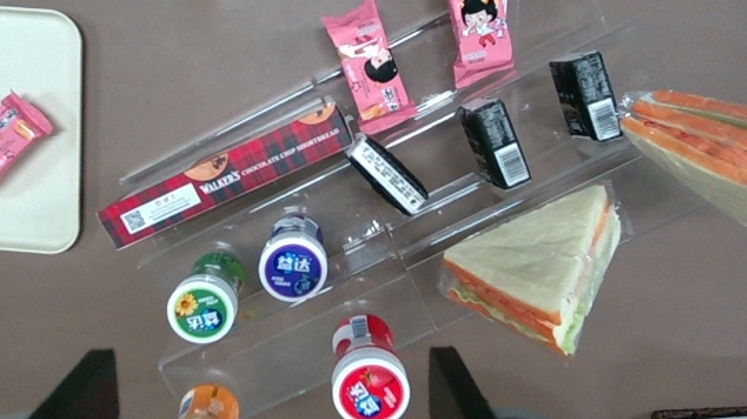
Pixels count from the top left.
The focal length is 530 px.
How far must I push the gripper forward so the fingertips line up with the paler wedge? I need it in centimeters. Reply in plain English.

About 21.2 centimetres.

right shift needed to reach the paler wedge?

Yes.

